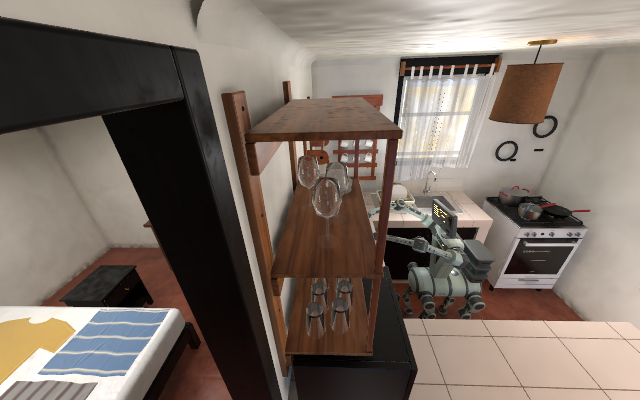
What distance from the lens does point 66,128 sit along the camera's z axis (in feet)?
8.755

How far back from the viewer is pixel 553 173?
2.579 m

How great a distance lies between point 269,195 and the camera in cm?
70.9

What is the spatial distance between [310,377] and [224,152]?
2.791 feet

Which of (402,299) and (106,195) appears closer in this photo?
(402,299)

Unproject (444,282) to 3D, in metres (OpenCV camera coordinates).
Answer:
(1.020, 0.676, 1.906)

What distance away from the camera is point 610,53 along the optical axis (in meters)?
2.041

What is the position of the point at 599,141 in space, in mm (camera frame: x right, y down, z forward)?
(2563, -537, 2133)

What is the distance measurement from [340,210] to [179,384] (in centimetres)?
219.6

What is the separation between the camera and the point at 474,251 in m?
1.805

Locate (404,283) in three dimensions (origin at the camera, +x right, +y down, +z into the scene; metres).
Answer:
(1.002, 0.990, 2.757)

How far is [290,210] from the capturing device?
0.906 m

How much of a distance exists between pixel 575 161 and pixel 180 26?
3.436 m

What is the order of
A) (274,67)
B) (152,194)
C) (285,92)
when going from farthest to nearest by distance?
(285,92) → (274,67) → (152,194)

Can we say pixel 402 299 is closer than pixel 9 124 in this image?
No

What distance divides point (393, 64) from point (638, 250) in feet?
8.357

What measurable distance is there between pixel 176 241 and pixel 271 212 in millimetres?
333

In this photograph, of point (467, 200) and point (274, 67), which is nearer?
point (274, 67)

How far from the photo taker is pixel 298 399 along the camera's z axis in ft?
3.039

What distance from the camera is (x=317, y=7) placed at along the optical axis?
0.434 meters

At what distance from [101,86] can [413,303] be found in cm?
288.2

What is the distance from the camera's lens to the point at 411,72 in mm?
2200

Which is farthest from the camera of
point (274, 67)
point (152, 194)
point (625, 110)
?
point (625, 110)
